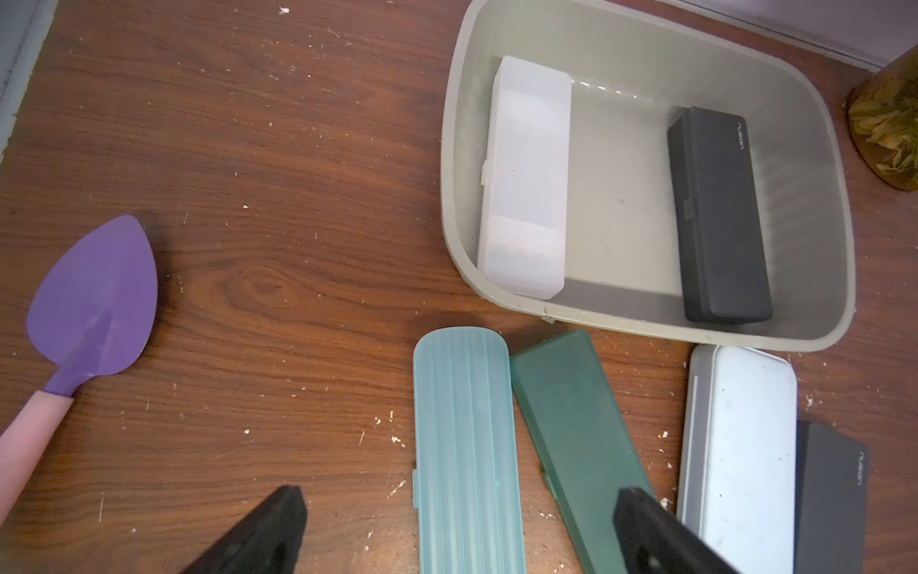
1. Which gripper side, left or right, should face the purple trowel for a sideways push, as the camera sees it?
left
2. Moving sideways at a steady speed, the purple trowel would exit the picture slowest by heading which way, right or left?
right
